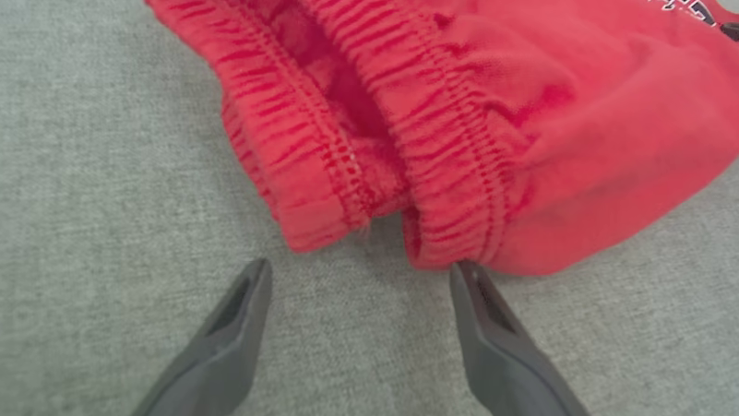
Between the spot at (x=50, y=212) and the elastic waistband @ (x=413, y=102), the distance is 79 millimeters.
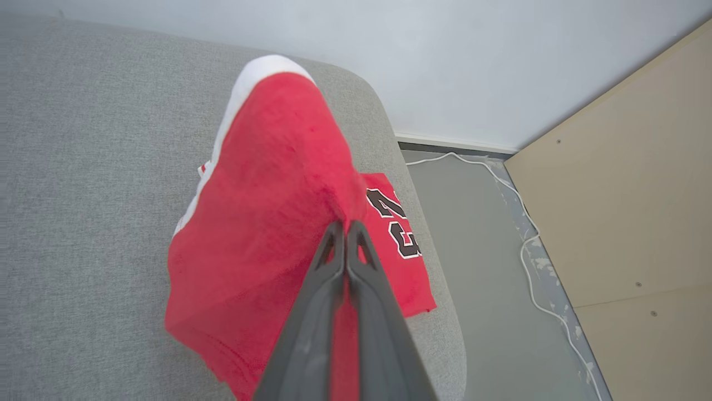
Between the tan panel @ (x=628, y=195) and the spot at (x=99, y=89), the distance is 1052 millimeters.
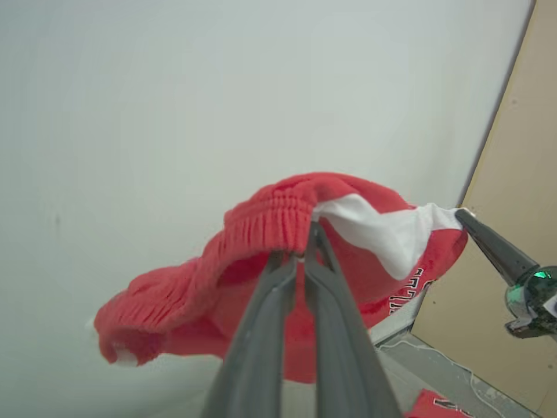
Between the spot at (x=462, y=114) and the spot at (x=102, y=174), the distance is 1045 millimeters.
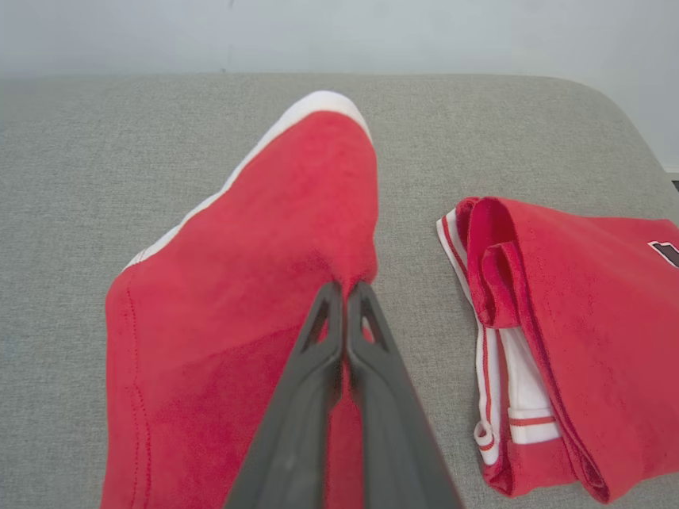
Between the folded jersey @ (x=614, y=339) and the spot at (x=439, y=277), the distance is 102 millimeters.
